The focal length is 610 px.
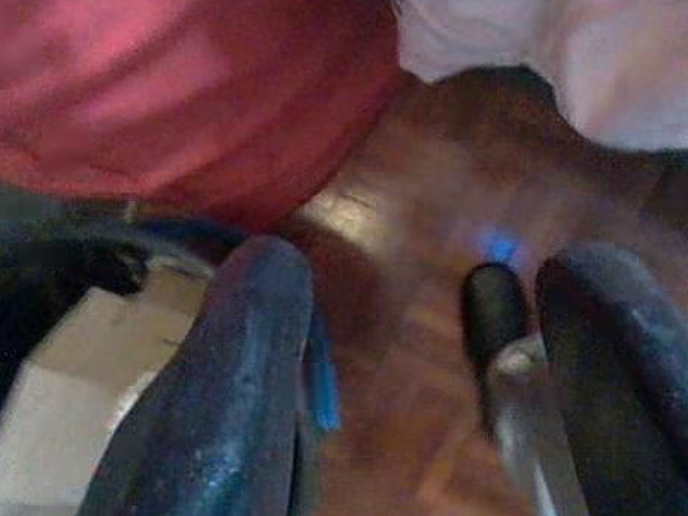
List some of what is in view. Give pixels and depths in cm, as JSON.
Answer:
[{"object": "pink blanket", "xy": [675, 20], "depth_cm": 25.3}, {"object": "red pillow", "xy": [124, 36], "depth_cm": 26.2}]

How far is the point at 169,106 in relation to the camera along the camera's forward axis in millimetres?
312

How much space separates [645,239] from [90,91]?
556 millimetres

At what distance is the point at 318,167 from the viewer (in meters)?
0.505

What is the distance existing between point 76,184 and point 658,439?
33.4 centimetres

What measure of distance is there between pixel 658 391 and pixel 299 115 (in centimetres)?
38.6

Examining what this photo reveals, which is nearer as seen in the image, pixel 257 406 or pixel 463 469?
pixel 257 406

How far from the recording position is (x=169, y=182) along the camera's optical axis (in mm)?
366

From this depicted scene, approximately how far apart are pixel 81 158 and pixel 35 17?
0.098m

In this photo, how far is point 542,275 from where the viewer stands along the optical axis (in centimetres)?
10.1

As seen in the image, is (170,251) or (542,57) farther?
(170,251)

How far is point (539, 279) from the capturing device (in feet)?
0.339

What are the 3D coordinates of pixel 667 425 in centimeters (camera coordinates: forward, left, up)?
(6.2, -3.4, -1.8)

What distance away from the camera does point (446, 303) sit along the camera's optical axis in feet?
2.136

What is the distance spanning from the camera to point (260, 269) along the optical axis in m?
0.089

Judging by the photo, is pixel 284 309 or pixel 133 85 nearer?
pixel 284 309

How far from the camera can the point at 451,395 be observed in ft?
2.146

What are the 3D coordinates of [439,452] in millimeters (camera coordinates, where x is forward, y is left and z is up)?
(656, -102, -210)
